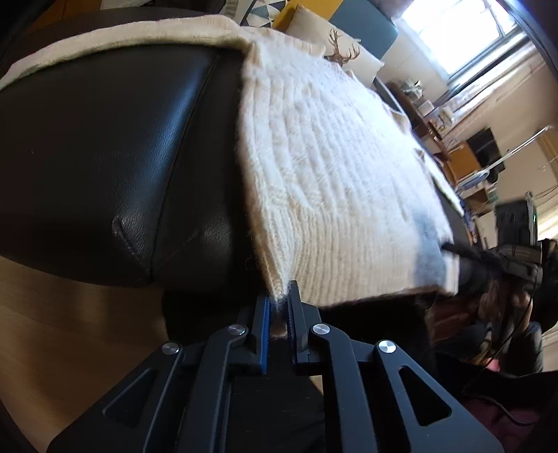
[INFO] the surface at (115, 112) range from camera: 10.2 cm
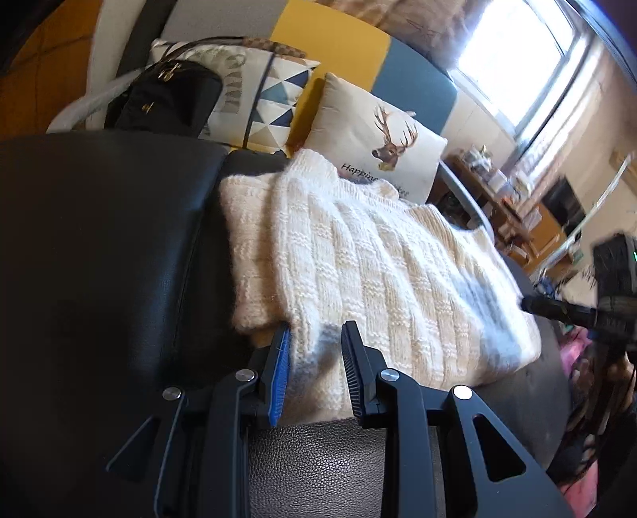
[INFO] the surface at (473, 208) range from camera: 69.8 cm
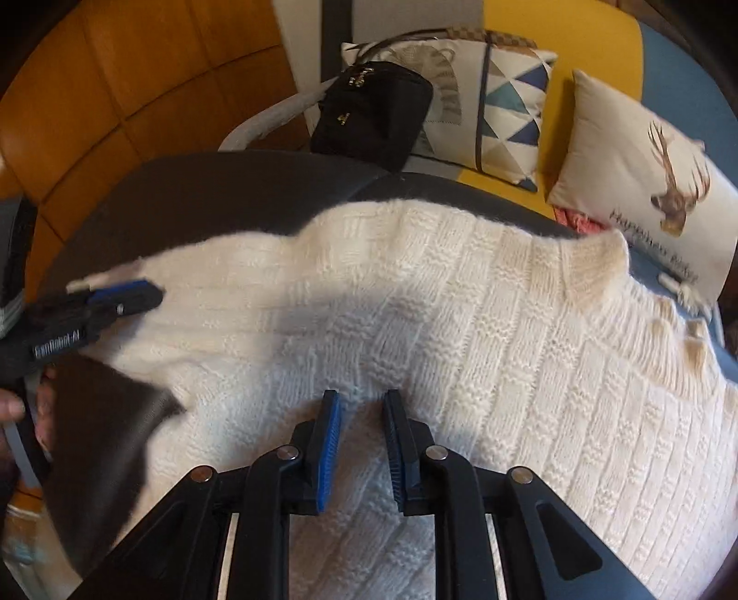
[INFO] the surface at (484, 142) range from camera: 45.2 cm
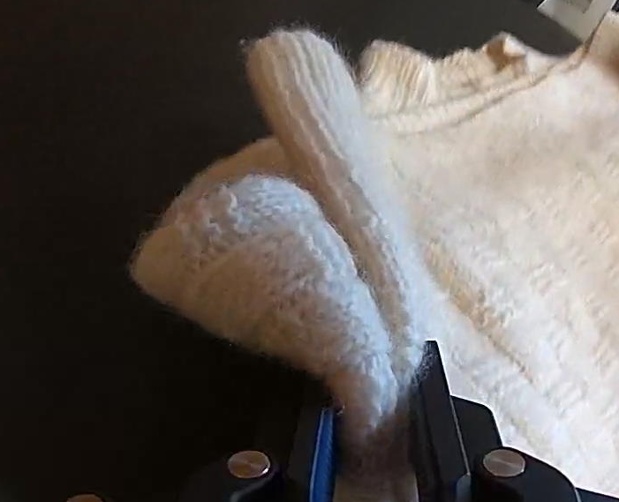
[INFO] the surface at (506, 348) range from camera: 18.0 cm
